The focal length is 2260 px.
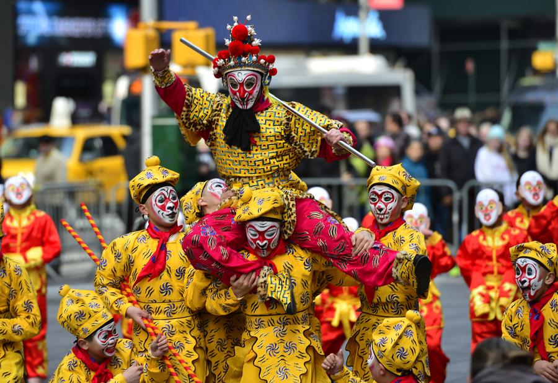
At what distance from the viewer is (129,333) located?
18.7 meters

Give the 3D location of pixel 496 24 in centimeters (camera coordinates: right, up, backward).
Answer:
(763, 585, -7925)

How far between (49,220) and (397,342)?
8.31 m

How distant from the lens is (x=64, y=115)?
171ft

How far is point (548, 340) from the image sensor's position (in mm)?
14422

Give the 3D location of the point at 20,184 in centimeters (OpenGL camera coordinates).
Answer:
(-243, 7, -2116)

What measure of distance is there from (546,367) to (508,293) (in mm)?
4614

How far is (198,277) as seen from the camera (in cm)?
1422

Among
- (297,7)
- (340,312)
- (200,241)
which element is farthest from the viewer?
(297,7)

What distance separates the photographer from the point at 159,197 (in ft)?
49.4

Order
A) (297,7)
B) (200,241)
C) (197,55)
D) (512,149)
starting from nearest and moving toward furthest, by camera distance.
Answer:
(200,241), (197,55), (512,149), (297,7)

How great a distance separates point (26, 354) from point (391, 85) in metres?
26.3

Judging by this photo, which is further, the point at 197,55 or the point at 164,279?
the point at 197,55

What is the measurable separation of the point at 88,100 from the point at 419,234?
55.5 meters

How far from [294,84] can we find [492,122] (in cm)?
645

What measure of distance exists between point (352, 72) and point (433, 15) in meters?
31.8

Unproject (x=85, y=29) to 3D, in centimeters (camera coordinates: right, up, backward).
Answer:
(-593, 495, -6912)

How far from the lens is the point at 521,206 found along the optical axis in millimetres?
20984

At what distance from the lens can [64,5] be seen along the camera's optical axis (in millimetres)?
68187

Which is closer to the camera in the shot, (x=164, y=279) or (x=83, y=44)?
(x=164, y=279)

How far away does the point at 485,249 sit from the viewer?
1955 centimetres

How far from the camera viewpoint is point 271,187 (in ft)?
46.0
